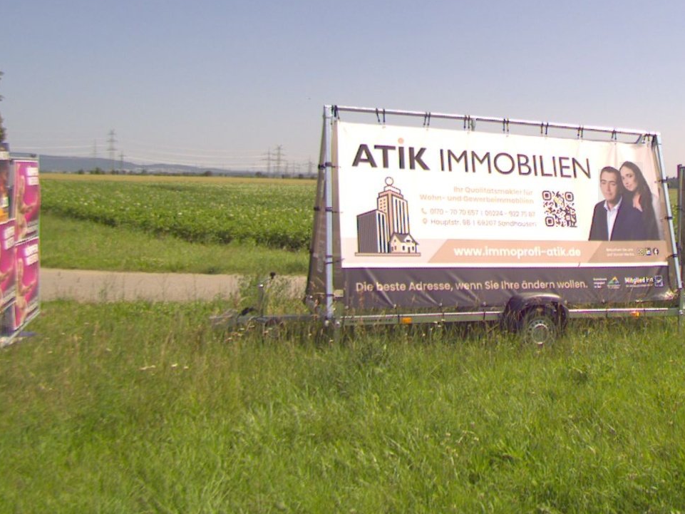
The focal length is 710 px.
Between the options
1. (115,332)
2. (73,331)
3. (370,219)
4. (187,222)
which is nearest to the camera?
(370,219)

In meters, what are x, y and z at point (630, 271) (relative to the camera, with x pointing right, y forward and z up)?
(3.13, 7.36, -0.18)

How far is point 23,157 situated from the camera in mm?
8329

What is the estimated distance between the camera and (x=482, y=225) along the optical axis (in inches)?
280

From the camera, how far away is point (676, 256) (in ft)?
25.0

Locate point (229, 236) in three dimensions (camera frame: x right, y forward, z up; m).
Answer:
(-3.05, 20.53, 0.58)

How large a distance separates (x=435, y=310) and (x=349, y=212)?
1.29 m

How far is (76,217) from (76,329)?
21.3 metres

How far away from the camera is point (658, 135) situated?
7.80m

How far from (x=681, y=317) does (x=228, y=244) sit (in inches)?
516

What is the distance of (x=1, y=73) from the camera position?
49859 millimetres

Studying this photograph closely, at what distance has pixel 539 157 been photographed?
7.46m

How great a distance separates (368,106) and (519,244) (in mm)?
2066

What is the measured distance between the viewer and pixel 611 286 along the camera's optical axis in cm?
656

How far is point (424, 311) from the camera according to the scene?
24.1 feet

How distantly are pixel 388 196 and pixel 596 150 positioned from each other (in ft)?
8.38

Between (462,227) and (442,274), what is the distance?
55cm

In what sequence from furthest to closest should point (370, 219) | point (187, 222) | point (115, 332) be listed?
point (187, 222) → point (115, 332) → point (370, 219)

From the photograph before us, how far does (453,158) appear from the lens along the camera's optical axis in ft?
23.6

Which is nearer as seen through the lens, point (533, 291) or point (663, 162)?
point (533, 291)

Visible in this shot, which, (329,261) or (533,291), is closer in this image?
(533,291)

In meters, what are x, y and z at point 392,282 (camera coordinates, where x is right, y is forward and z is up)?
(0.49, 6.79, -0.23)

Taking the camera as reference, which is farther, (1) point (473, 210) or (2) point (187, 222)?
(2) point (187, 222)
